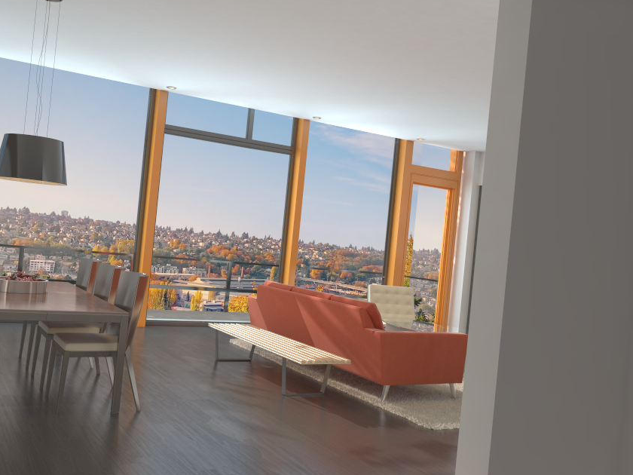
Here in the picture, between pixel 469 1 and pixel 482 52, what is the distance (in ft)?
3.96

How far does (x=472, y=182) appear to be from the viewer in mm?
11446

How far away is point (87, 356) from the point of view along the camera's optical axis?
15.1ft

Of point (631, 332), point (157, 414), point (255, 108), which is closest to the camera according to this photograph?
point (631, 332)

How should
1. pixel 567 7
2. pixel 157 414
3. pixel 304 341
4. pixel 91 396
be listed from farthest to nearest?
pixel 304 341, pixel 91 396, pixel 157 414, pixel 567 7

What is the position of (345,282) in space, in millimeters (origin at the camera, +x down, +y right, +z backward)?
(716, 462, -10685)

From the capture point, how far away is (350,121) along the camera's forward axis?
384 inches

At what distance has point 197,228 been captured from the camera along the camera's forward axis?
9.34m

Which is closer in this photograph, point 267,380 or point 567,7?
point 567,7

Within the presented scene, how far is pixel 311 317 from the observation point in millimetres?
6548

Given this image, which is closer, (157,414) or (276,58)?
(157,414)

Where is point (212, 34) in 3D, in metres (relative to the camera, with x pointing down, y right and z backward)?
(-1.87, -0.95, -6.13)

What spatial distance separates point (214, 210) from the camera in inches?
373

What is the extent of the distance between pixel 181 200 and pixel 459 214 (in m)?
5.03

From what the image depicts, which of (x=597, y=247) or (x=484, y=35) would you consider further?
(x=484, y=35)

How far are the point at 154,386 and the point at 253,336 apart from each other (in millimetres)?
1241

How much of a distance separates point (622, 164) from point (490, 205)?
35.0 inches

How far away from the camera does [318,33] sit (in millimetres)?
5833

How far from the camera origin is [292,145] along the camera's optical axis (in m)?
10.0

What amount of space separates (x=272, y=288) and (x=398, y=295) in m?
2.72

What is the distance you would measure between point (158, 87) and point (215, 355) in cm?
372

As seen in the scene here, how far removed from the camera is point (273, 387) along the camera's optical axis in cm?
600

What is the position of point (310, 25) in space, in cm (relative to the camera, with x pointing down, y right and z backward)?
(-179, -5, -563)
